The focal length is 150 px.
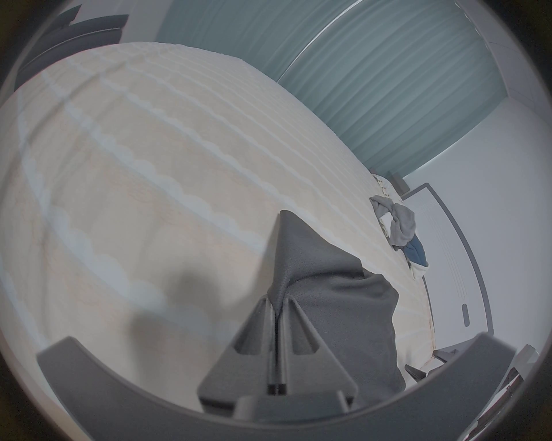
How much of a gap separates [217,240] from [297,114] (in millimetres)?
632

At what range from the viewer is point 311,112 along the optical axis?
0.90 metres

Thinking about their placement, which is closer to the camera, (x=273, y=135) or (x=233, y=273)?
(x=233, y=273)

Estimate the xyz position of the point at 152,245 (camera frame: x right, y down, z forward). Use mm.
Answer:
(-80, 16, 82)

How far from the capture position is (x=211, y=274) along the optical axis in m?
0.10

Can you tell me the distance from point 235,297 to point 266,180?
0.462 ft

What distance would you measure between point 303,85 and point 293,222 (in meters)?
1.50

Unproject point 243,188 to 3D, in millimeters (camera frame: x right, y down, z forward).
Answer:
(-33, -35, 157)

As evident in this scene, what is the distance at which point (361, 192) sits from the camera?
1.699ft

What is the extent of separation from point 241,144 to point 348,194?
314mm

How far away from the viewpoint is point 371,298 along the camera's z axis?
0.18m

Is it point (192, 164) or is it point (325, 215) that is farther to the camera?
point (325, 215)

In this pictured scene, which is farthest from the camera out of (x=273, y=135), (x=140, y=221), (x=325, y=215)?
(x=273, y=135)

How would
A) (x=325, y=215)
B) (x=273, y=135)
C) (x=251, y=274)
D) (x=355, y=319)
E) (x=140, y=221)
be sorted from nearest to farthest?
(x=140, y=221), (x=251, y=274), (x=355, y=319), (x=325, y=215), (x=273, y=135)

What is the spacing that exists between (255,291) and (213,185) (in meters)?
0.10

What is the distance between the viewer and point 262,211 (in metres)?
0.16

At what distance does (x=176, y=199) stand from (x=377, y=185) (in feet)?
4.33

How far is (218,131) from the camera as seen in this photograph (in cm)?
17.7

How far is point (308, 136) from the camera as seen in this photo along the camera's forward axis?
42.7cm

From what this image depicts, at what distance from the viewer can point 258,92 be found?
1.303 ft

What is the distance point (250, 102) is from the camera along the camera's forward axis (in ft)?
1.00

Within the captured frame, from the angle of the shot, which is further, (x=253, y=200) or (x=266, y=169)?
(x=266, y=169)

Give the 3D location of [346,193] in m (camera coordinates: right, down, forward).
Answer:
(0.191, -0.074, 0.374)
